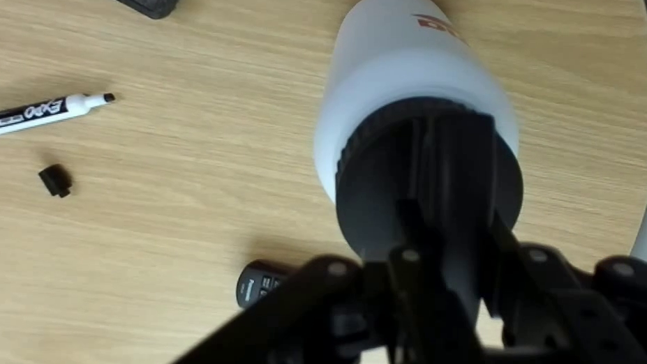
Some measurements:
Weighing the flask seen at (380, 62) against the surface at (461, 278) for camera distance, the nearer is the surface at (461, 278).
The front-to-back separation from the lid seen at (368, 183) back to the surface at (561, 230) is 28 cm.
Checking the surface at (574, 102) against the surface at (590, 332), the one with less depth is the surface at (590, 332).
